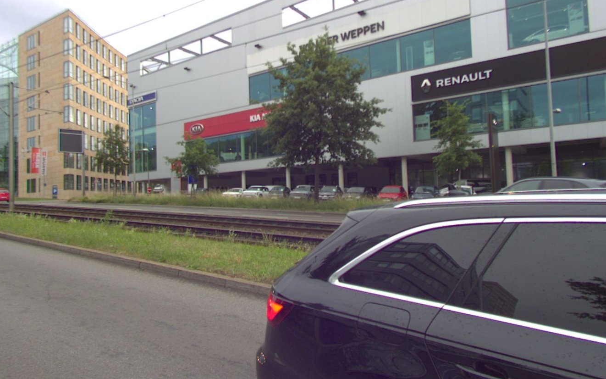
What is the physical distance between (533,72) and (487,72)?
2.91 metres

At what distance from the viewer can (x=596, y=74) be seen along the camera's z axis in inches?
1164

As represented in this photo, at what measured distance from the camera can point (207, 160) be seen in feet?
123

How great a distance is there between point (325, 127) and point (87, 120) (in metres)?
60.7

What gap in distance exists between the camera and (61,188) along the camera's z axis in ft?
226

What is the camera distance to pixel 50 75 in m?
71.3

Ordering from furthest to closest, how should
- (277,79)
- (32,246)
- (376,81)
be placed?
(376,81)
(277,79)
(32,246)

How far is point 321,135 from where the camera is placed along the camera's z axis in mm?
27772

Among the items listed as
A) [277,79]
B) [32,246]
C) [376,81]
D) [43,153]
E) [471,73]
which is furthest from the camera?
[43,153]

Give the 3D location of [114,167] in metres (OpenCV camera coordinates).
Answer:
(-18.44, -2.12, 43.66)

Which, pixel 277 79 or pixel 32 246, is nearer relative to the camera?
pixel 32 246

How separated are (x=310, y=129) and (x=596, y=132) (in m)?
18.2

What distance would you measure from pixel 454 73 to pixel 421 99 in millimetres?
3091

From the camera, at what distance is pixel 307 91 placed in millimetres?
28189

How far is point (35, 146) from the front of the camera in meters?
73.6

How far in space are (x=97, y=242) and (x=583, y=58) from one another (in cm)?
3143

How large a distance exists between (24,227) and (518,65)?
31.2 metres

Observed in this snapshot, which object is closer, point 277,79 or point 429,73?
point 277,79

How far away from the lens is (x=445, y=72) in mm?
35027

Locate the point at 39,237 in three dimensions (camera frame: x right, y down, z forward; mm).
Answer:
(-6551, 1162, 11103)

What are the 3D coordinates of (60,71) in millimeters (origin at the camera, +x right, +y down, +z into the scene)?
(-38286, -17958, 69553)

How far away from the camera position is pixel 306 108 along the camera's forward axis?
3271 centimetres

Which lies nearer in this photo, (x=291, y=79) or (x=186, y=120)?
(x=291, y=79)
